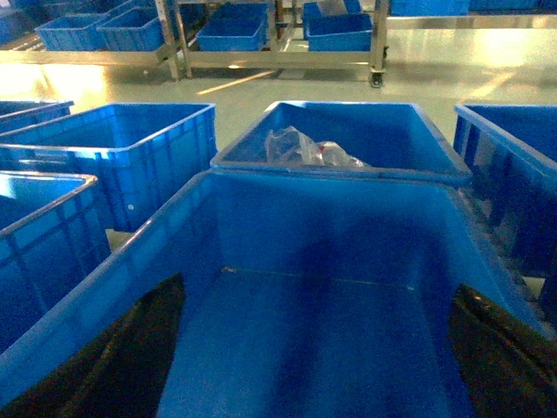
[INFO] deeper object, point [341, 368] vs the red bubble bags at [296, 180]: No red bubble bags in this image.
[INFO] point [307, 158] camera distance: 673 millimeters.
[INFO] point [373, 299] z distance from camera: 475 millimeters.
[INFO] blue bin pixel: [331, 227]
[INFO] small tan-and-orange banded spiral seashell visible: No.
